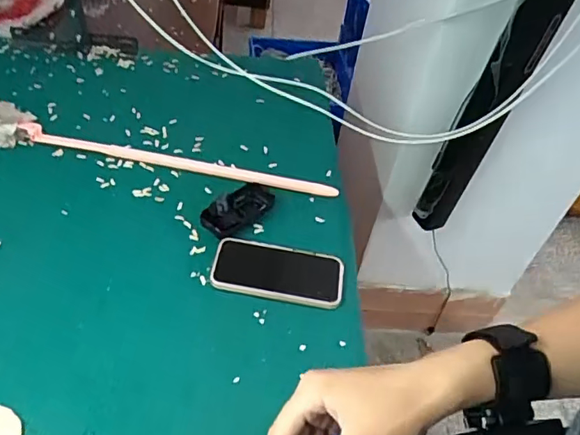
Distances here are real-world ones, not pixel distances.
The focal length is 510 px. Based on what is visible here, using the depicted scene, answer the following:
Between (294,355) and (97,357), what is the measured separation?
22.1cm

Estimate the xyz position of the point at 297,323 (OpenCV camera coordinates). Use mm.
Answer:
(8, 125, 605)

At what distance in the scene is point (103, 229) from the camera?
68.3cm

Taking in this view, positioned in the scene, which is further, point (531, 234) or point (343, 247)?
point (531, 234)

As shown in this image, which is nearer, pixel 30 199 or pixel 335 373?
pixel 335 373

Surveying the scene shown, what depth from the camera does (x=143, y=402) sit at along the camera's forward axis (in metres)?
0.533

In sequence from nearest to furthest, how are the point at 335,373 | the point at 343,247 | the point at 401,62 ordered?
the point at 335,373
the point at 343,247
the point at 401,62

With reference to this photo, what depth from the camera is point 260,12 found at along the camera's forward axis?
7.985 feet

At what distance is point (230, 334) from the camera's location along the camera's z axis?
59.5cm

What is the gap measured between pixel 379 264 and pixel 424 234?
0.468 ft

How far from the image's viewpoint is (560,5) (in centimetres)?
74.3

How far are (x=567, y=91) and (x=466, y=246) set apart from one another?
1.446ft

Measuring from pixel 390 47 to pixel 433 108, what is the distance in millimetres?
290

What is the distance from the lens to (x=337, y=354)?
587 mm

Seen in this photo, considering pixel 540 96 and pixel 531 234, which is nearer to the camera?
pixel 540 96

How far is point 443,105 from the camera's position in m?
1.151

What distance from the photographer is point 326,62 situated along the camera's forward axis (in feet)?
6.017

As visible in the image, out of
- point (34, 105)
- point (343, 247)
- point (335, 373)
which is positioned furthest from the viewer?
point (34, 105)

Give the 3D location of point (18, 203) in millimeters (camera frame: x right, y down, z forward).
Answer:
(-375, -19, 684)

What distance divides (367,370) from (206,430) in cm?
25.9

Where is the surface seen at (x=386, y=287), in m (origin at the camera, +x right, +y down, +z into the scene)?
(0.245, 0.178, 1.319)

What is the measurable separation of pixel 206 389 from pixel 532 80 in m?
0.669

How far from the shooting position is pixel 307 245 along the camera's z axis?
26.79 inches
